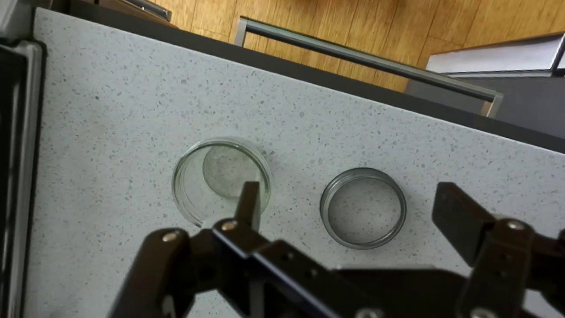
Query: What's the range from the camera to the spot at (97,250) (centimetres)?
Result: 36.1 centimetres
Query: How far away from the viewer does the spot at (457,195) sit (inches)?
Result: 5.5 inches
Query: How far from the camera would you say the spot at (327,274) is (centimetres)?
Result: 8.4 centimetres
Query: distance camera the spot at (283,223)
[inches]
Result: 13.8 inches
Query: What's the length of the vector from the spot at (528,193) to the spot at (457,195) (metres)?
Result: 0.271 metres
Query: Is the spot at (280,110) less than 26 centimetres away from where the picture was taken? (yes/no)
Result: no
